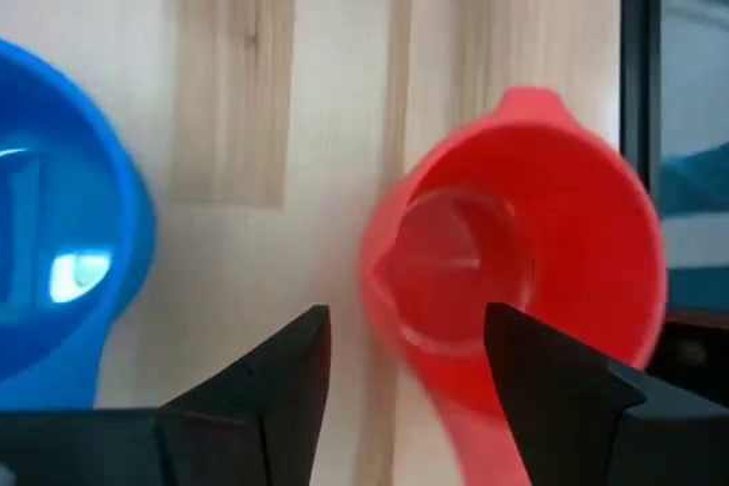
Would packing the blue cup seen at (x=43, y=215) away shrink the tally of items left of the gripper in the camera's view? yes
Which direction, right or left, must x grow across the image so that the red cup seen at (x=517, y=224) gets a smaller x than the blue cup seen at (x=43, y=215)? left
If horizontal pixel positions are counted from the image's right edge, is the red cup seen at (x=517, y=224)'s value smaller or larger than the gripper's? smaller
